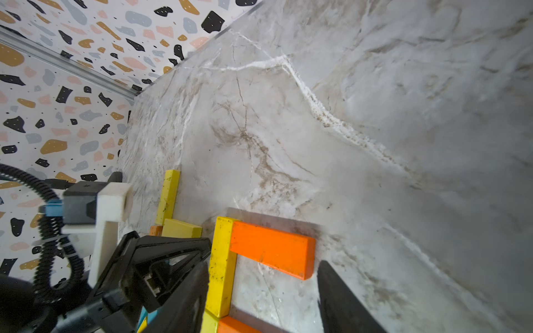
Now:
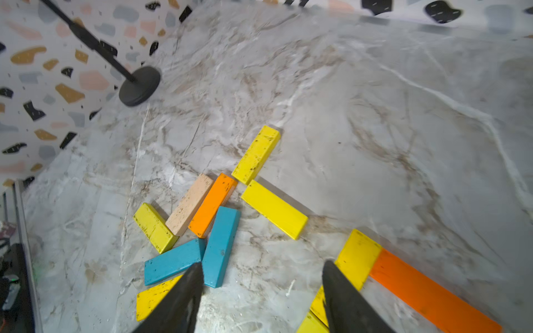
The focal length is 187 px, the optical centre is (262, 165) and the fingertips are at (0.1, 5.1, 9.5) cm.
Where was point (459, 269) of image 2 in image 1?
[289, 203]
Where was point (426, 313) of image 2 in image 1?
[264, 260]
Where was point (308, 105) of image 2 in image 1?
[190, 133]
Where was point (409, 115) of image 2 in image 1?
[241, 95]
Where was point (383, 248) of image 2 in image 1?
[235, 221]
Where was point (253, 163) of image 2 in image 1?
[164, 205]
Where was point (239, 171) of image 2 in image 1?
[158, 217]
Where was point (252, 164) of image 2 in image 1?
[163, 206]
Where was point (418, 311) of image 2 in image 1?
[260, 261]
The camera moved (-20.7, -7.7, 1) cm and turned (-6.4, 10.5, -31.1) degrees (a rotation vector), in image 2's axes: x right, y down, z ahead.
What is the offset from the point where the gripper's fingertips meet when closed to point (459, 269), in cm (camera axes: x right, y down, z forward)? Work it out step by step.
Match in image 1: (289, 203)
Lens distortion: small
Corrected for the turn = (289, 203) rotated by (6.4, -10.5, 31.1) degrees = (238, 182)
Disparity in x = 238 - 459 = -221 px
Pixels from centre = 238 - 262 = -24 px
Depth = (focal length * move right - pixels from centre * move ahead) / disparity = (187 * (-20.7) - (-24) * 1) / (-221) = (-3870.9 - (-24)) / (-221) = -3846.9 / (-221) = 17.4 cm
Right of the camera ~ 18.4 cm
Down from the camera ~ 9.1 cm
From the fingertips = (right, down, depth) - fingertips = (18.4, 9.1, 17.4) - (0.1, 5.1, 9.5) = (18.3, 4.0, 7.9) cm
Is that point where the fingertips would close? no
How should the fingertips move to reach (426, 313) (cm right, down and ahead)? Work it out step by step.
Match in image 1: (264, 260)
Lens distortion: small
Corrected for the turn = (264, 260) rotated by (6.4, -10.5, 31.1) degrees = (188, 218)
Disparity in x = 188 - 426 = -238 px
Pixels from centre = 188 - 262 = -74 px
Depth = (focal length * move right - pixels from centre * move ahead) / disparity = (187 * (-20.7) - (-74) * 1) / (-238) = (-3870.9 - (-74)) / (-238) = -3796.9 / (-238) = 16.0 cm
Right of the camera ~ 14.1 cm
Down from the camera ~ 11.9 cm
From the fingertips = (right, down, depth) - fingertips = (14.1, 11.9, 16.0) - (0.1, 5.1, 9.5) = (14.0, 6.8, 6.5) cm
Is that point where the fingertips would close? no
